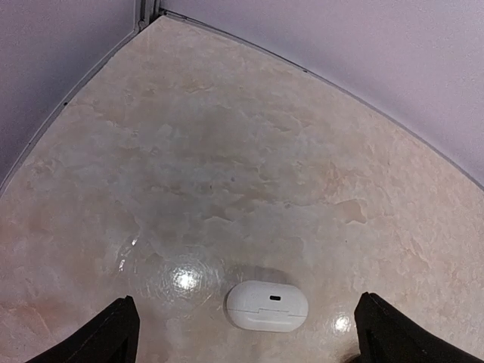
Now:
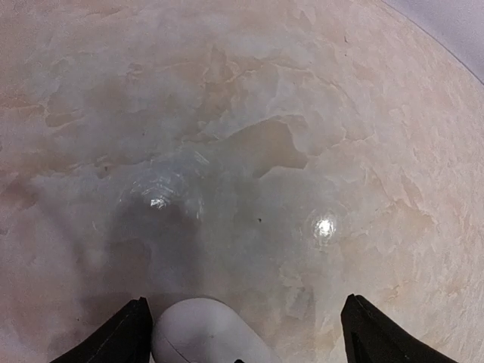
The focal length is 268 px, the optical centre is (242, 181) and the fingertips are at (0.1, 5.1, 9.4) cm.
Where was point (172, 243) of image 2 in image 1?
[312, 242]
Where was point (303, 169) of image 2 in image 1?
[364, 224]
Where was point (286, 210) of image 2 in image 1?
[356, 240]
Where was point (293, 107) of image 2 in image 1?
[362, 195]
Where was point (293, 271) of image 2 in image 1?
[357, 267]
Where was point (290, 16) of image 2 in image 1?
[363, 148]
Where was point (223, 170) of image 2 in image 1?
[333, 217]
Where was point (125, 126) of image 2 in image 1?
[296, 189]
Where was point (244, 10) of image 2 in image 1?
[342, 143]
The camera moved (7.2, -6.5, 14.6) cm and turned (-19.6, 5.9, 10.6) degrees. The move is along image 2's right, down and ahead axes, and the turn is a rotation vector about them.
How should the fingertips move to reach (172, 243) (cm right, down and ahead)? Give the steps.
Match in image 1: (312, 242)
Lens distortion: small
With the camera's turn undone = (312, 242) rotated by (19.6, -5.9, -10.6) degrees = (284, 138)
Disparity in x = 284 - 172 = 112 px
Pixels from centre = 284 - 242 = 42 px
Depth = (focal length × move right - pixels from centre × move ahead) / disparity = (268 × 7.2 - 42 × 14.6) / 112 = (1929.6 - 613.2) / 112 = 1316.4 / 112 = 11.8 cm
Right of the camera ≈ -3.3 cm
Down from the camera ≈ 2.8 cm
Offset = (right, down, depth) - fingertips = (-3.3, 2.8, 11.8) - (0.1, 5.1, 9.4) = (-3.4, -2.3, 2.4) cm
Is that point where the fingertips would close? no
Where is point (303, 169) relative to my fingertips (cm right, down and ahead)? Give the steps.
Match in image 1: (364, 224)
Lens distortion: large, but it mostly cancels out here
With the camera's turn undone = (364, 224) rotated by (19.6, -5.9, -10.6) degrees = (331, 112)
Disparity in y = 112 - 169 = -57 px
Pixels from centre = 112 - 181 = -69 px
Depth = (focal length × move down - pixels from centre × move ahead) / disparity = (268 × (-6.5) - (-69) × 14.6) / (-57) = (-1742 - (-1007.4)) / (-57) = -734.6 / (-57) = 12.9 cm
Right of the camera = (x - centre x) × depth / focal length = (303 - 242) × 12.9 / 268 = 2.9 cm
Down from the camera = (y - centre y) × depth / focal length = (169 - 181) × 12.9 / 268 = -0.6 cm
Offset = (right, down, depth) - fingertips = (2.9, -0.6, 12.9) - (0.1, 5.1, 9.4) = (2.8, -5.7, 3.5) cm
Is that point where the fingertips would close? no
